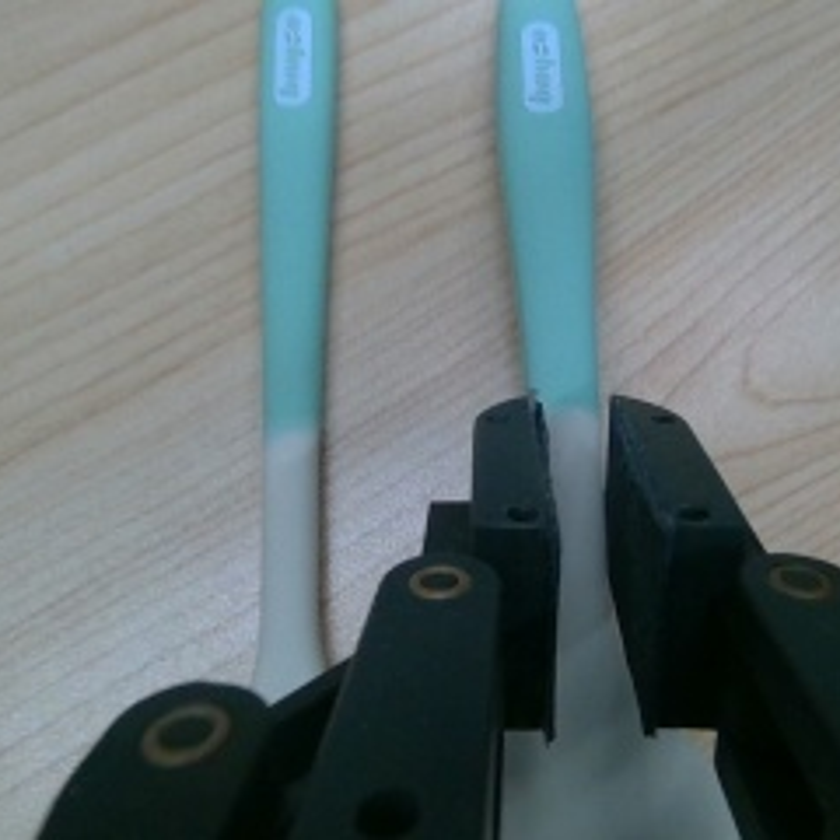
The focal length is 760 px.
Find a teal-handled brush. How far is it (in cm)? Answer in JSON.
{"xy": [295, 103], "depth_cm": 14.2}
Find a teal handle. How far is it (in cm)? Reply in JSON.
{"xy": [547, 166], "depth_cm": 12.1}
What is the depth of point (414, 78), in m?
0.15
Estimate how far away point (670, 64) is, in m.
0.15
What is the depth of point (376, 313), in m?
0.14
